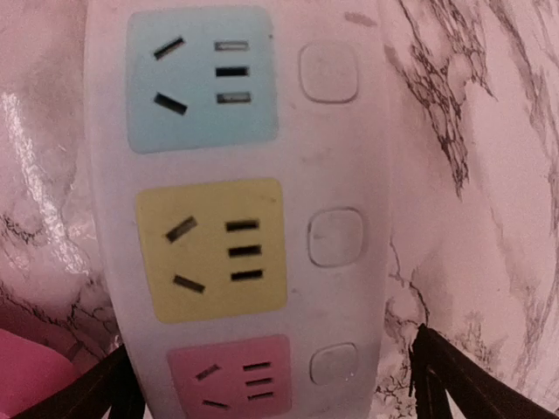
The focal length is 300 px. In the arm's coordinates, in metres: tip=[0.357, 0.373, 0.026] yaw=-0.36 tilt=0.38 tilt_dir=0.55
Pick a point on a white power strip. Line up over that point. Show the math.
White power strip: pixel (236, 113)
Spot straight below the gripper: (275, 360)
Gap right in the image ≈ -0.011 m
Gap up in the image ≈ 0.076 m
Image right, in the arm's axes = (cos(yaw), sin(yaw)) = (cos(-0.36), sin(-0.36)) = (0.936, -0.352)
Image up, in the arm's axes = (-sin(yaw), cos(yaw)) = (0.352, 0.936)
Move = gap right × image right + gap up × image up = -0.011 × (0.936, -0.352) + 0.076 × (0.352, 0.936) = (0.016, 0.075) m
Target = tip + move = (0.357, 0.373) + (0.016, 0.075) = (0.373, 0.448) m
Distance to move = √(0.016² + 0.075²) = 0.077 m
Already lined up (within 0.02 m)? 0.077 ≥ 0.02, so no
